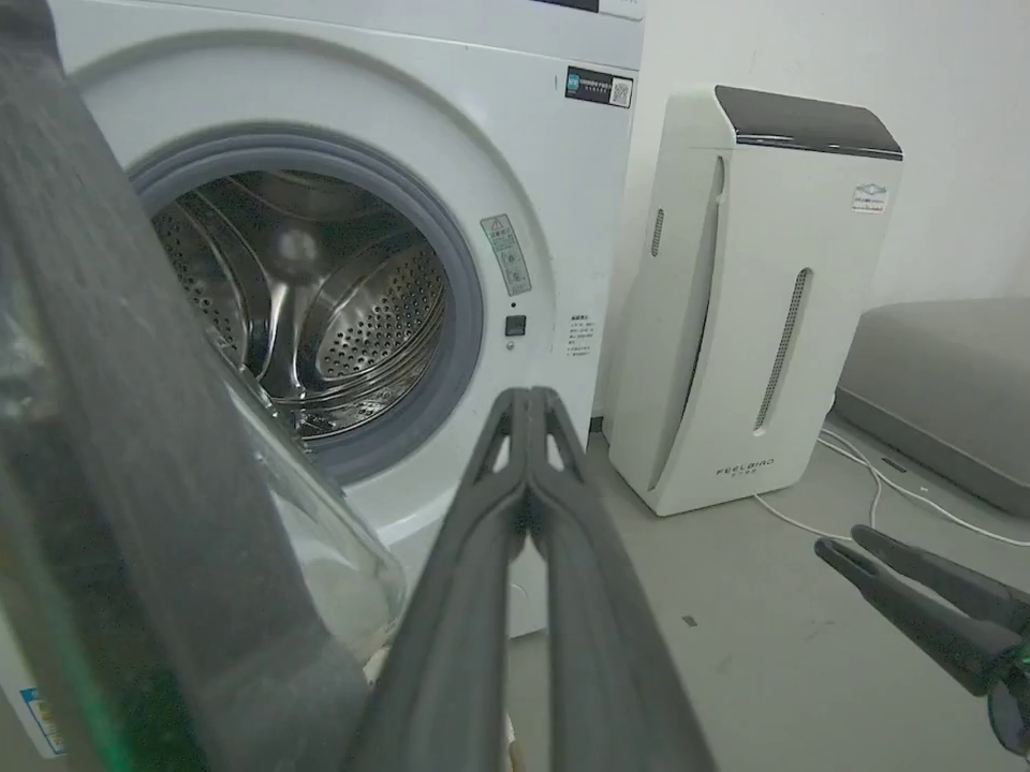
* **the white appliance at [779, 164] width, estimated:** 40 centimetres.
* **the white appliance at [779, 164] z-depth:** 73 centimetres.
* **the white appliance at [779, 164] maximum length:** 73 centimetres.
